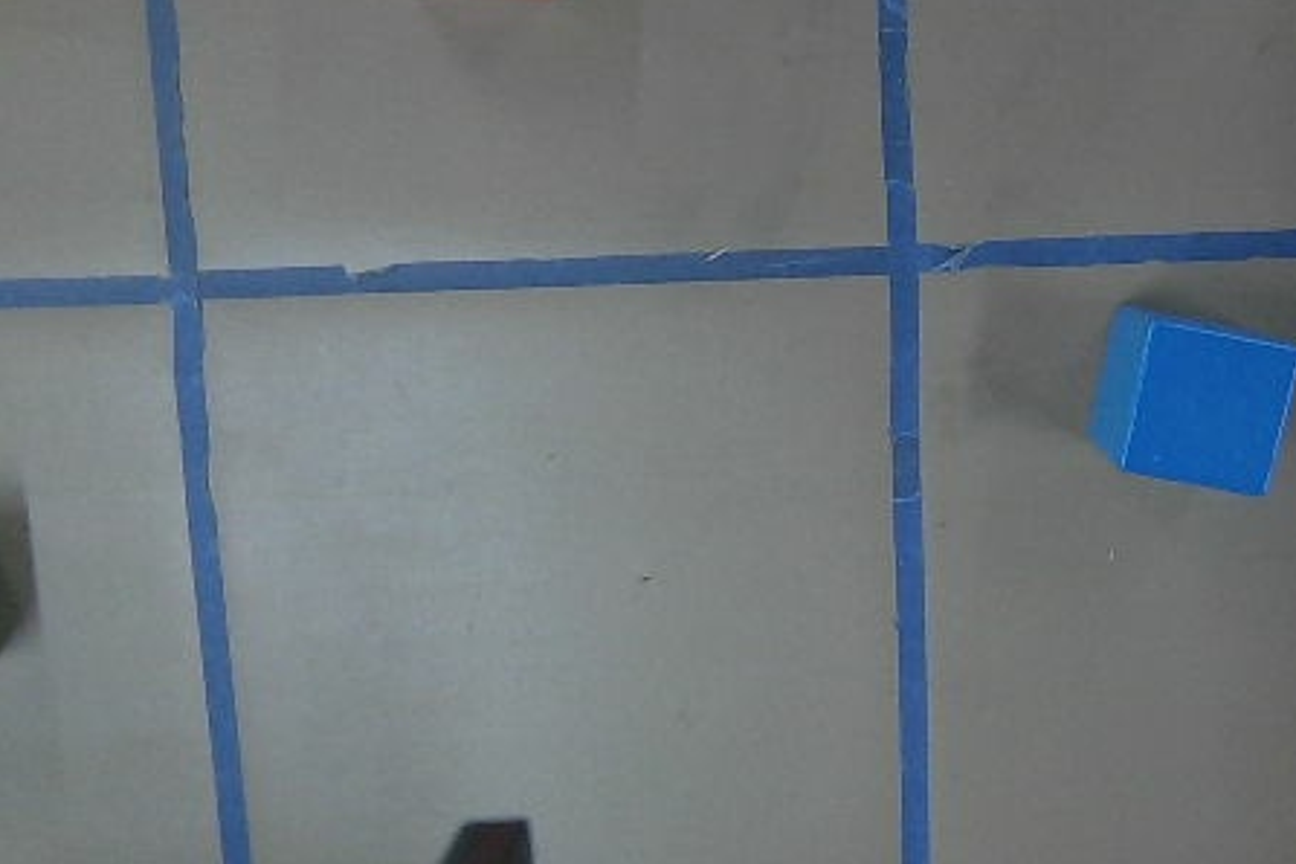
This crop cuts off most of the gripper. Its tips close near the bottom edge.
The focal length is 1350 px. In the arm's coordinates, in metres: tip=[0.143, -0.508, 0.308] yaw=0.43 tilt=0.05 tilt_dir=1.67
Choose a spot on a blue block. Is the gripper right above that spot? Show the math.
Blue block: at (1193, 407)
Going straight down, the gripper lands at: (859, 463)
Error right in the picture: about 0.103 m
Error up in the picture: about 0.022 m
Picture right, in the arm's axes = (cos(yaw), sin(yaw)) = (cos(0.43), sin(0.43)) = (0.909, 0.417)
Picture up, in the arm's axes = (-sin(yaw), cos(yaw)) = (-0.417, 0.909)
Move = error right * picture right + error up * picture up = 0.103 * (0.909, 0.417) + 0.022 * (-0.417, 0.909) = (0.084, 0.063) m
Target = tip + move = (0.143, -0.508) + (0.084, 0.063) = (0.227, -0.445) m
Length of the move = sqrt(0.084^2 + 0.063^2) = 0.105 m
Lined up (within 0.02 m)? 0.105 >= 0.02, so no
